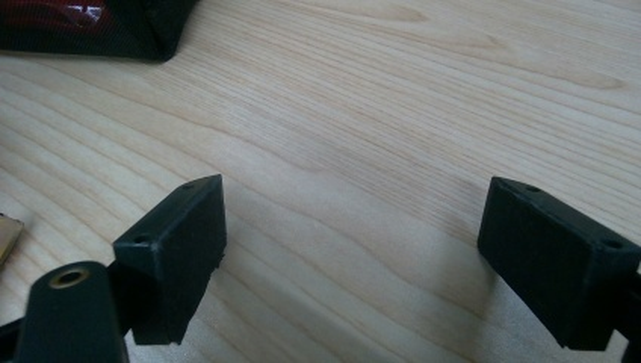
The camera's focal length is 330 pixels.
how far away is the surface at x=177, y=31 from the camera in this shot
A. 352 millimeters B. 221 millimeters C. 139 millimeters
C. 139 millimeters
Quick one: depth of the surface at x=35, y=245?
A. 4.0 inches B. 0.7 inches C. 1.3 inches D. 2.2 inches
A. 4.0 inches
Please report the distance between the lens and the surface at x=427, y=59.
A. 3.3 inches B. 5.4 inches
B. 5.4 inches
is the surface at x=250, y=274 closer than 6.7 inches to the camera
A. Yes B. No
A. Yes
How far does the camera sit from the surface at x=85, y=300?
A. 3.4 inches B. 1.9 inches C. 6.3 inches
B. 1.9 inches
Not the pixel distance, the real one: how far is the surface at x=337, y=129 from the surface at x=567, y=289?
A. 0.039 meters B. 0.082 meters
B. 0.082 meters
